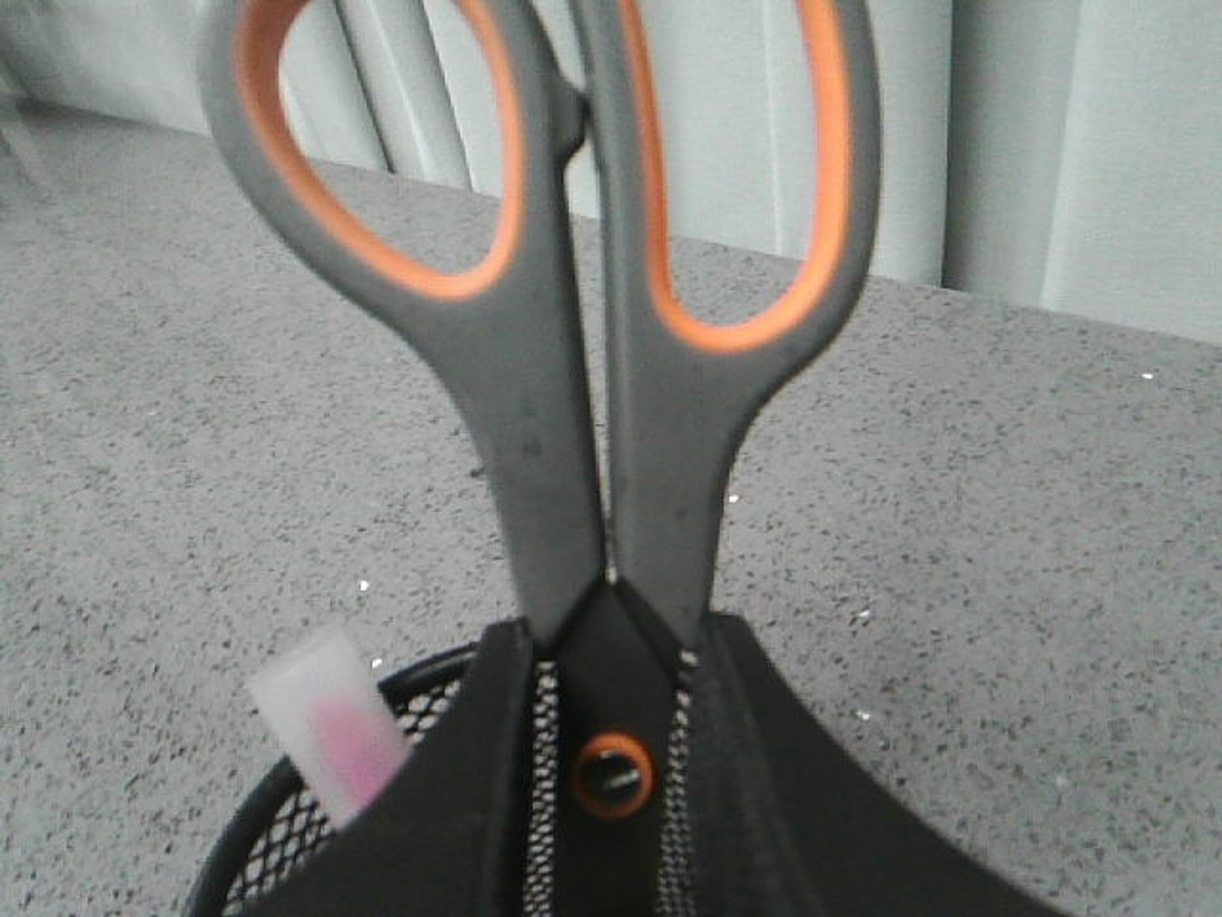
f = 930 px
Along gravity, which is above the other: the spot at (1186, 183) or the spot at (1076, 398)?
The spot at (1186, 183).
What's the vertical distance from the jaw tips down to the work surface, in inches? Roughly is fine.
5 inches.
